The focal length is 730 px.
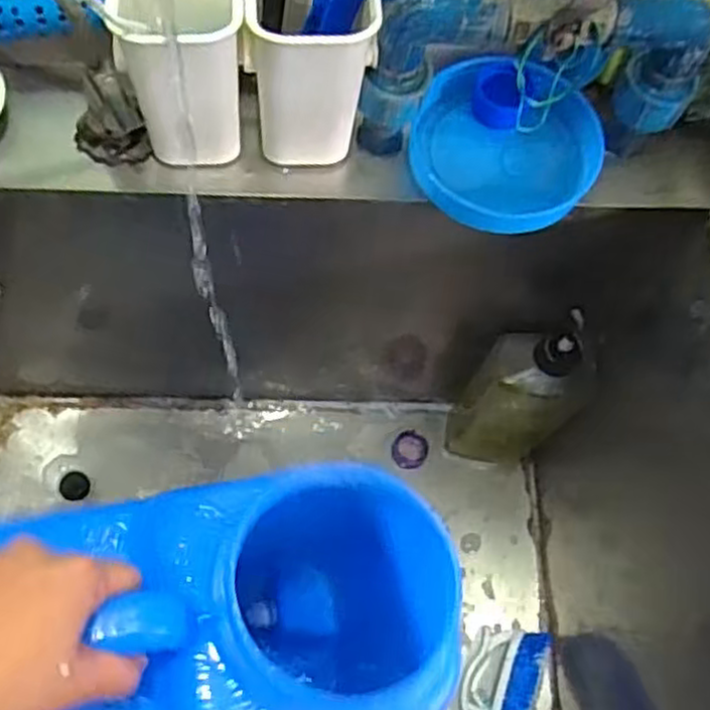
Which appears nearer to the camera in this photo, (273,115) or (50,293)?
(273,115)

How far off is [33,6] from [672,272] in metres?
0.466

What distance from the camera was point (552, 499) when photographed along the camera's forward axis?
820mm

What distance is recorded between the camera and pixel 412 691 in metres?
0.354

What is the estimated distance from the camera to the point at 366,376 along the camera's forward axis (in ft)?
2.697

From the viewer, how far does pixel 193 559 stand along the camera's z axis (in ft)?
1.178

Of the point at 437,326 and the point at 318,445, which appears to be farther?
the point at 437,326

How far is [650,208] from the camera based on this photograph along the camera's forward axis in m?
0.532

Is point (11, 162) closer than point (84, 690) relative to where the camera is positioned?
No

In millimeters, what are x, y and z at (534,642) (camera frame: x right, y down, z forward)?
(178, 287, 722)

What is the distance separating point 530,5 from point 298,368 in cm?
49.7

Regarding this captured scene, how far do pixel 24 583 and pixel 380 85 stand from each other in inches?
13.17

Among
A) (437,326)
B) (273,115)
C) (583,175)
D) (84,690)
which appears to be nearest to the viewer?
(84,690)

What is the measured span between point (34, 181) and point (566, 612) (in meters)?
0.652

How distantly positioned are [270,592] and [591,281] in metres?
0.402

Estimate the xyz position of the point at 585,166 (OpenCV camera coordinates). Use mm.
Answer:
(149, -121, 501)

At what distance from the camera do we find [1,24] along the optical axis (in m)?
0.466

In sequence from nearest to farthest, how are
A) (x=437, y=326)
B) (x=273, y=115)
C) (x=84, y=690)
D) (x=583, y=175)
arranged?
(x=84, y=690), (x=273, y=115), (x=583, y=175), (x=437, y=326)

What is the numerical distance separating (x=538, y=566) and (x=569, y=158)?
46.8 cm

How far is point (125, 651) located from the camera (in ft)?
1.036

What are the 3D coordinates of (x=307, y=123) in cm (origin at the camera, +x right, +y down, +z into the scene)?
(-2.9, -13.9, 45.5)

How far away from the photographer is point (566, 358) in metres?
0.628

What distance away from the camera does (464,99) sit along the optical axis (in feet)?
1.703
